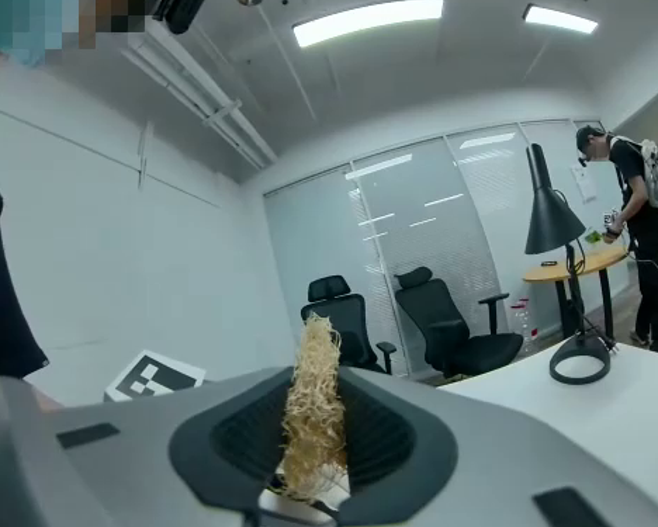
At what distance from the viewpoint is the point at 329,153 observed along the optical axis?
2.299 m

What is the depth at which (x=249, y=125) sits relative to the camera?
180.4 centimetres

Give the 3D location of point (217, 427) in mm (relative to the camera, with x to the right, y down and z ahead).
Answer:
(-40, 59, 59)

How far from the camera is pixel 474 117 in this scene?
77.12 inches

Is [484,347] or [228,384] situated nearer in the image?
[228,384]

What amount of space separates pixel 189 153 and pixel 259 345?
2021 millimetres

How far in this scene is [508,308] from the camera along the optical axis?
173.8 centimetres

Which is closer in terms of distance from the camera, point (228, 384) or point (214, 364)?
point (228, 384)

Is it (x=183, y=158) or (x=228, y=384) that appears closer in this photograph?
(x=228, y=384)

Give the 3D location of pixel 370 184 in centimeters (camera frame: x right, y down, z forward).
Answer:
(44.4, -83.9, 217.3)

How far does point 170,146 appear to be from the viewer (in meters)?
1.477

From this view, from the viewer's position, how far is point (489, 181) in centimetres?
188.1

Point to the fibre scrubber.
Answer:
[311,405]

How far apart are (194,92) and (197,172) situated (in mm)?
757

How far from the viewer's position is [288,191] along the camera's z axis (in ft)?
7.831

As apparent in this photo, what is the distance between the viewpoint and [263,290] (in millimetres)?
2331

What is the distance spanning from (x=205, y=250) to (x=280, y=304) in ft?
3.218

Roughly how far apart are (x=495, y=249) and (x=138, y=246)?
116.55 inches
